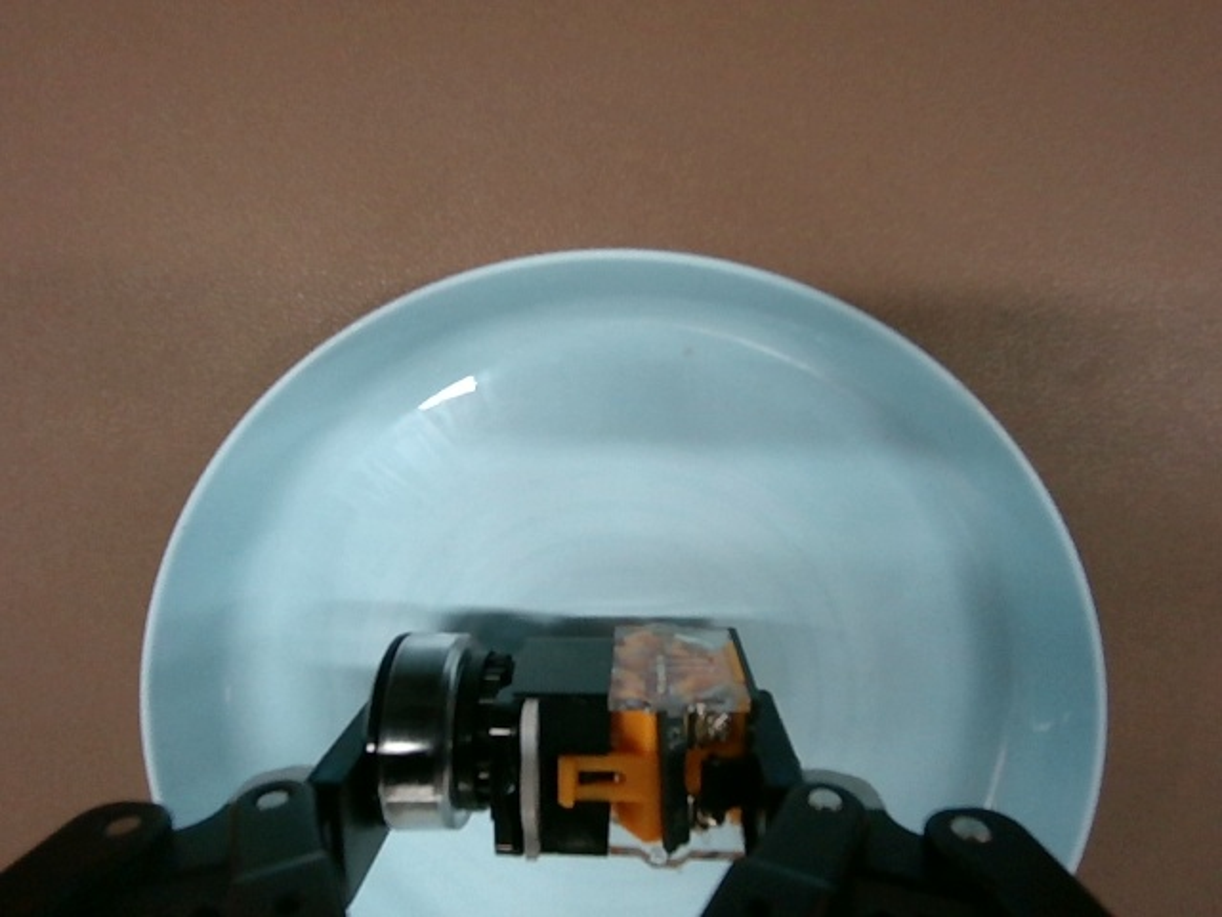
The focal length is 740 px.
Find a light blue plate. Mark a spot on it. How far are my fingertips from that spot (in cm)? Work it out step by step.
Where the fingertips would meet: at (570, 746), depth ≈ 16.4 cm
Light blue plate: at (583, 434), depth ≈ 14.5 cm
Ahead = object depth − fingertip depth = 14.5 − 16.4 = -1.9 cm
Right of the fingertips ≈ 0.4 cm
Down from the fingertips ≈ -6.9 cm
Total distance = √(ahead² + right² + down²) = √((-1.9)² + 0.4² + (-6.9)²) = 7.2 cm
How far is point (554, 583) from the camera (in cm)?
15.1
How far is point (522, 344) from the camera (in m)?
0.14
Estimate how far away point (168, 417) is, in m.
0.15
